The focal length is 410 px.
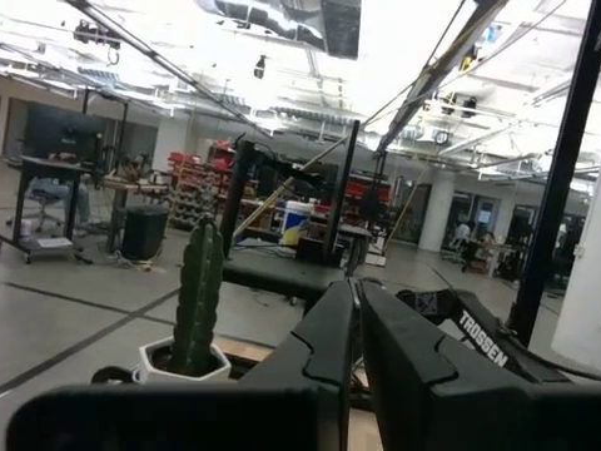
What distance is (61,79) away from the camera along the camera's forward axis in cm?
485.9

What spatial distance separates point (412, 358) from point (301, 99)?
4.79 m

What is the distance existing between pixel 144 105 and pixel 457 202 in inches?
151.77

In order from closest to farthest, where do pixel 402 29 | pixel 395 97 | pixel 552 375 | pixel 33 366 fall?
1. pixel 552 375
2. pixel 33 366
3. pixel 402 29
4. pixel 395 97

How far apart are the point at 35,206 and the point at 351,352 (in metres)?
4.54

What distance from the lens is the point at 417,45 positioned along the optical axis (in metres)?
3.80

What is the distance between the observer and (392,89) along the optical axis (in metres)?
4.48

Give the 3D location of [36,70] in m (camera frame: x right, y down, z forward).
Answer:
(-3.060, -1.799, 4.844)

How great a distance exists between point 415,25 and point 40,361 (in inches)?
143.50

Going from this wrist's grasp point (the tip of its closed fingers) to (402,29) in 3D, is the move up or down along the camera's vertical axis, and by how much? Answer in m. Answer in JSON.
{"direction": "up", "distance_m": 1.770}

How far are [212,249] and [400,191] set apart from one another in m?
4.37

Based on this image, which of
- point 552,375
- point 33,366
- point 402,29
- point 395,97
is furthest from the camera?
point 395,97

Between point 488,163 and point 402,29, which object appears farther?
point 488,163

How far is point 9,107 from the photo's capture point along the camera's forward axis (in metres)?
4.95

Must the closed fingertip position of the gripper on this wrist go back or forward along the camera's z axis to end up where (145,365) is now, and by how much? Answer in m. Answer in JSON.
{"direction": "forward", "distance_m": 0.503}

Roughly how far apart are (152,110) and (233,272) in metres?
4.30

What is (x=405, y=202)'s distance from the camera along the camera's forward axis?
15.396 feet

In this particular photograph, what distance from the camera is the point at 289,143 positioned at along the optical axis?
4.83 meters

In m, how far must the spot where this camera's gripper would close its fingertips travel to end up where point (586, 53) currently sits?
0.71

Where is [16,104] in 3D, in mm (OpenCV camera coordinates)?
(-3360, -1434, 4951)

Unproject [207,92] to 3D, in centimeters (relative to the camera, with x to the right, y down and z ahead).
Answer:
(-105.0, -151.1, 465.7)

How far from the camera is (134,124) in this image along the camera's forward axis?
490.2 cm

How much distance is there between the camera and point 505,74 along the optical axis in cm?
392.5

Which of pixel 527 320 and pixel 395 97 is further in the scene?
pixel 395 97

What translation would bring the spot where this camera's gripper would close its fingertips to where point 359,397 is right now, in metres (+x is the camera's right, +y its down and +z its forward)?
(0.092, 0.289, 0.611)

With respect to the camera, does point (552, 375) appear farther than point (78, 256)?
No

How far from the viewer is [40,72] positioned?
190.85 inches
